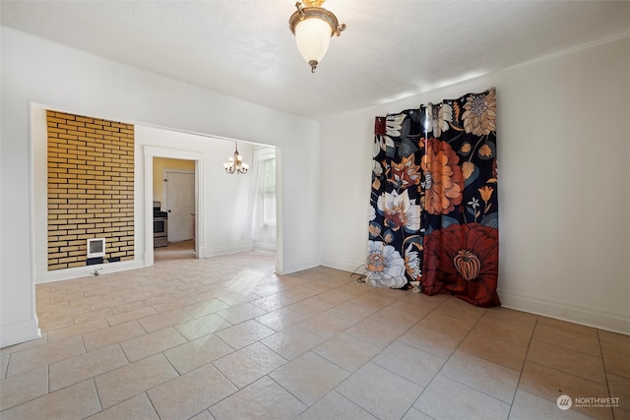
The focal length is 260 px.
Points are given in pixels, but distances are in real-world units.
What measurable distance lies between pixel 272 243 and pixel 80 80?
4389mm

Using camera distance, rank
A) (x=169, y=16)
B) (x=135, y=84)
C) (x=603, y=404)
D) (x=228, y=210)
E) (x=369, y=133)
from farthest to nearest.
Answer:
(x=228, y=210), (x=369, y=133), (x=135, y=84), (x=169, y=16), (x=603, y=404)

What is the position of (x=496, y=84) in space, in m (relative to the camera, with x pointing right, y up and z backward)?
(2.07, 1.43, -2.99)

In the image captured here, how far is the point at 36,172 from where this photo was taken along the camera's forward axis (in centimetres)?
390

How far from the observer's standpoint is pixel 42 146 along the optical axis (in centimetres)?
393

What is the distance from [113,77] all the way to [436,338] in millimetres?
4031

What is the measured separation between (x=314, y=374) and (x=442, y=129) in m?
3.08

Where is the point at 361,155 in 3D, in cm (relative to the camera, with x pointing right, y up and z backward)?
(77, 89, -430)

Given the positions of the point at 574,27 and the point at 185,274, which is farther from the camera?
the point at 185,274

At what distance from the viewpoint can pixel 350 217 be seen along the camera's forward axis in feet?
14.6

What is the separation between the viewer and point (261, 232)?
6.45 meters

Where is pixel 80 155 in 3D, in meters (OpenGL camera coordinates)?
(-3.79, 0.87, -4.24)

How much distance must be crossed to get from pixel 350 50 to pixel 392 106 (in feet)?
5.31

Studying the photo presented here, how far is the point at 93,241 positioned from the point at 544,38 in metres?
6.42

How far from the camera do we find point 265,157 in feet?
20.7

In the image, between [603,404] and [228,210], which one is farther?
[228,210]

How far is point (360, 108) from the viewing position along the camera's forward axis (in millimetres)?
4207

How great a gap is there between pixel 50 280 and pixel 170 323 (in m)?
2.86

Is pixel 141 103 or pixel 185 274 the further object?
pixel 185 274

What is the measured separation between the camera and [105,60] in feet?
8.69

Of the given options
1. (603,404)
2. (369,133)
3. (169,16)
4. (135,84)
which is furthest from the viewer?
(369,133)

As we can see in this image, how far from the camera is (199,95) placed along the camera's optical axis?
3291 mm

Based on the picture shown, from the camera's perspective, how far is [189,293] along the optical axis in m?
3.47
